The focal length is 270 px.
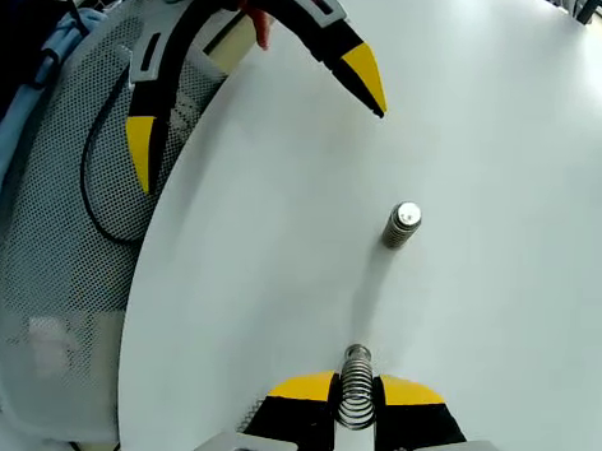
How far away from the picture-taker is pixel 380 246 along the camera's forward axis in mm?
174

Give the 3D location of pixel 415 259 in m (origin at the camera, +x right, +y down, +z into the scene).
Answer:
(0.075, 0.022, 0.167)

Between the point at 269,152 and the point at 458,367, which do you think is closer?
the point at 458,367

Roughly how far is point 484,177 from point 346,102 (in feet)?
0.42

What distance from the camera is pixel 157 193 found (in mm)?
253

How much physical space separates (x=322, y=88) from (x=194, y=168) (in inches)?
5.13

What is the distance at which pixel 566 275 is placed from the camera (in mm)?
134

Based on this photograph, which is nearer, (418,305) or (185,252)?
(418,305)

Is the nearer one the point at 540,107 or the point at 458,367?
the point at 458,367

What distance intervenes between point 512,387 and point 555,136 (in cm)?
23.4

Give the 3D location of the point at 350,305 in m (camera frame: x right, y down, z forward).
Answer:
(0.031, 0.052, 0.169)

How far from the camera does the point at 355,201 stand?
0.18m

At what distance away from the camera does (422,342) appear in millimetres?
153

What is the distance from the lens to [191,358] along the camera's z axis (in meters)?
0.18

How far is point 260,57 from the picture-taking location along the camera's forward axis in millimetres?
244

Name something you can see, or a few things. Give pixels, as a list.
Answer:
- grey mesh chair [69,240]

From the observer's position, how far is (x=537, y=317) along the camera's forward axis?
0.13 meters

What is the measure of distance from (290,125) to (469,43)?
0.733 feet
